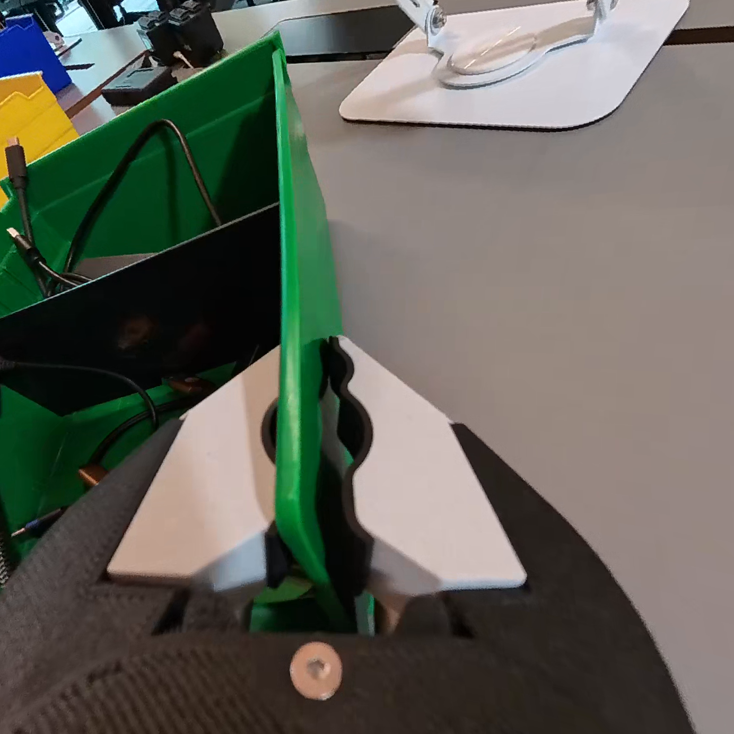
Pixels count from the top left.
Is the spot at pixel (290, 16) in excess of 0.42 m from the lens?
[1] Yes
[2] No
[1] Yes
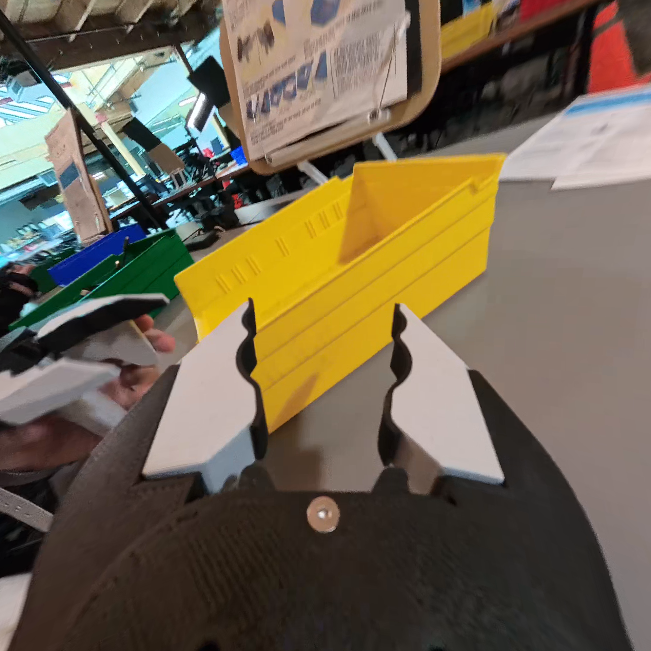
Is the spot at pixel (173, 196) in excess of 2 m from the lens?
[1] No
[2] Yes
[2] Yes
